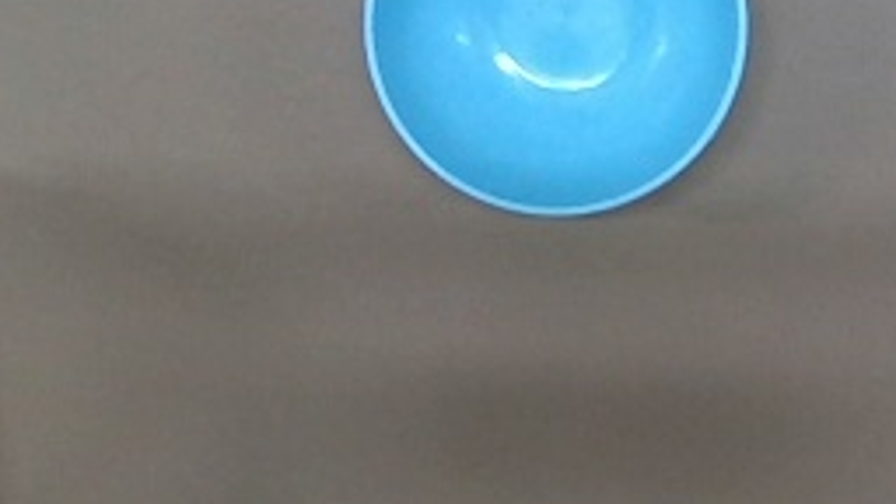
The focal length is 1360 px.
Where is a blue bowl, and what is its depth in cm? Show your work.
Location: (551, 26)
Edges: (365, 26), (747, 26)
Size in the image = 747 - 365 = 382 px
True size ~ 13.6 cm
Depth = focal length * true size / size in the image = 1360 * 13.6 / 382 = 48.4 cm
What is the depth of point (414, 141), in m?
0.491
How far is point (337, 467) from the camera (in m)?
0.556
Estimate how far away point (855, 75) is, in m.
0.528
